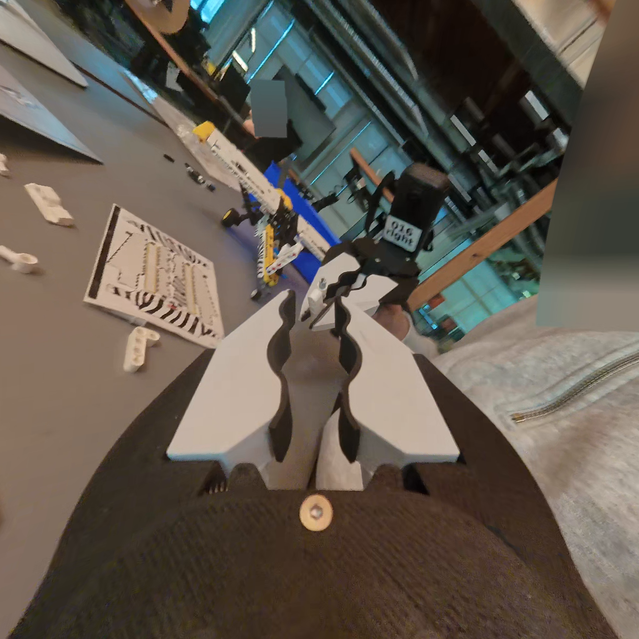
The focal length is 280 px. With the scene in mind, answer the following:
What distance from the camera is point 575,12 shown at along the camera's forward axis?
1.858 meters

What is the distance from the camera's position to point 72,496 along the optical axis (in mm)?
111

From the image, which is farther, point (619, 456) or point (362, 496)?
point (619, 456)

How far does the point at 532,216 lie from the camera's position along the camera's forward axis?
8.352ft

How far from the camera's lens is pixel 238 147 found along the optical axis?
2.607 m

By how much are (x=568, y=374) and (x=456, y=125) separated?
4.890 meters

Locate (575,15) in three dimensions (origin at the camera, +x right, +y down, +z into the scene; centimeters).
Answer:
(169.3, -200.8, 186.0)

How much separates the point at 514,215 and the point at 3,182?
3276mm

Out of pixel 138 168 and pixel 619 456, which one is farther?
pixel 138 168

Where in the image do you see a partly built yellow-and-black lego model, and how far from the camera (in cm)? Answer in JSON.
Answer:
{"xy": [272, 236], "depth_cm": 38.7}

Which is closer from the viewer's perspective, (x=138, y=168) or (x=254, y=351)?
(x=254, y=351)

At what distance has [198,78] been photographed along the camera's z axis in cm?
195.7

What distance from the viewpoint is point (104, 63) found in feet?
1.701

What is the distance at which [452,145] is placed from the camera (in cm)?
462.7

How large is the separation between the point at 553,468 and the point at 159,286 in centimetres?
30.1

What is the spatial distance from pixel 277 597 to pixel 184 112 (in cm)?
501.2

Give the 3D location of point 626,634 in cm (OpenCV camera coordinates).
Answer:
(12.2, 12.6, 10.8)

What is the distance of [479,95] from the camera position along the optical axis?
355.9 cm
